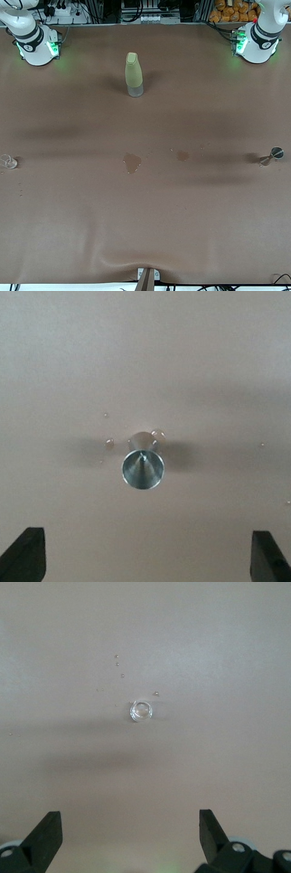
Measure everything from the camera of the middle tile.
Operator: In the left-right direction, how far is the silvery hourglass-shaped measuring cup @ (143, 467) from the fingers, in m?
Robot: Looks like 0.020 meters to the left.
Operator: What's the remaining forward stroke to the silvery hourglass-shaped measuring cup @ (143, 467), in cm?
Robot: I'd say 23.5 centimeters.
